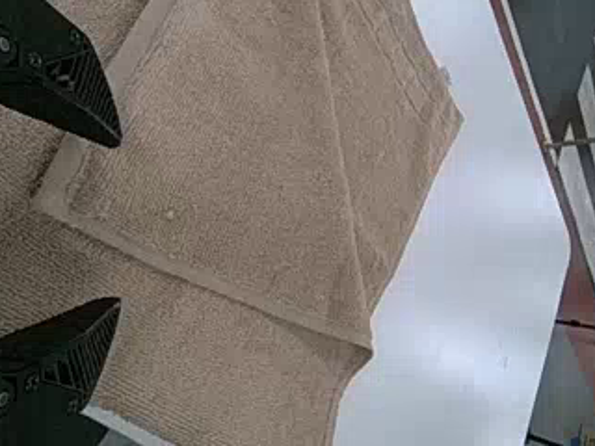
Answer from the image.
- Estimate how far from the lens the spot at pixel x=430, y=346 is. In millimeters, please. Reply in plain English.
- The estimated depth of the spot at pixel x=430, y=346 from the camera is 423 mm.
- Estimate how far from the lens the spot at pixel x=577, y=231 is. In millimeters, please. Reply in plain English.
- The estimated depth of the spot at pixel x=577, y=231 from the camera is 3896 mm.
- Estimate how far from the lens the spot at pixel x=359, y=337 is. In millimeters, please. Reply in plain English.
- The estimated depth of the spot at pixel x=359, y=337 from the camera is 324 mm.
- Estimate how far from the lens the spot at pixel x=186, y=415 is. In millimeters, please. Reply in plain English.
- The estimated depth of the spot at pixel x=186, y=415 from the camera is 226 mm.
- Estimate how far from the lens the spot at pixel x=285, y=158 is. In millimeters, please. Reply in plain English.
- The estimated depth of the spot at pixel x=285, y=158 from the camera is 276 mm.
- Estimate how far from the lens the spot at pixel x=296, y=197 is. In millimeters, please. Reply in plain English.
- The estimated depth of the spot at pixel x=296, y=197 from the camera is 283 mm.
